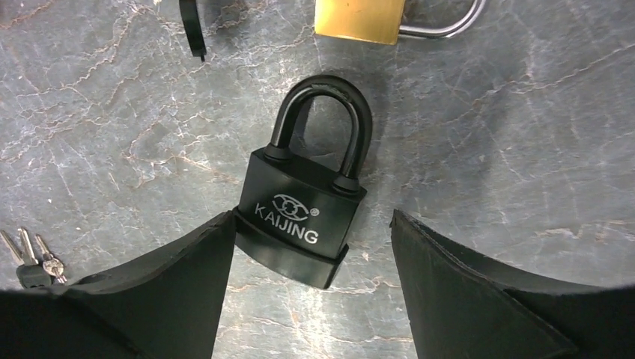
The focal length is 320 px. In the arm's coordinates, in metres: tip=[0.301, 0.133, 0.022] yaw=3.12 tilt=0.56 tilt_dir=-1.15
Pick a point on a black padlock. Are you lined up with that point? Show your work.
Black padlock: pixel (300, 197)
Spot straight below the gripper: (313, 217)
Error right in the image ≈ -0.001 m
Error up in the image ≈ 0.017 m
Image right, in the arm's axes = (cos(yaw), sin(yaw)) = (cos(3.12), sin(3.12)) = (-1.000, 0.022)
Image up, in the arm's axes = (-sin(yaw), cos(yaw)) = (-0.022, -1.000)
Move = error right × image right + error up × image up = -0.001 × (-1.000, 0.022) + 0.017 × (-0.022, -1.000) = (0.001, -0.017) m
Target = tip + move = (0.301, 0.133) + (0.001, -0.017) = (0.302, 0.116) m
Length of the move = √(0.001² + (-0.017)²) = 0.017 m
Lined up (within 0.02 m)? 0.017 < 0.02, so yes
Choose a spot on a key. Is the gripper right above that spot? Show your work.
Key: pixel (54, 265)
Spot straight below the gripper: (313, 217)
Error right in the image ≈ -0.214 m
Error up in the image ≈ -0.082 m
Image right, in the arm's axes = (cos(yaw), sin(yaw)) = (cos(3.12), sin(3.12)) = (-1.000, 0.022)
Image up, in the arm's axes = (-sin(yaw), cos(yaw)) = (-0.022, -1.000)
Move = error right × image right + error up × image up = -0.214 × (-1.000, 0.022) + (-0.082) × (-0.022, -1.000) = (0.216, 0.077) m
Target = tip + move = (0.301, 0.133) + (0.216, 0.077) = (0.517, 0.210) m
Length of the move = √(0.216² + 0.077²) = 0.229 m
Lined up (within 0.02 m)? 0.229 ≥ 0.02, so no
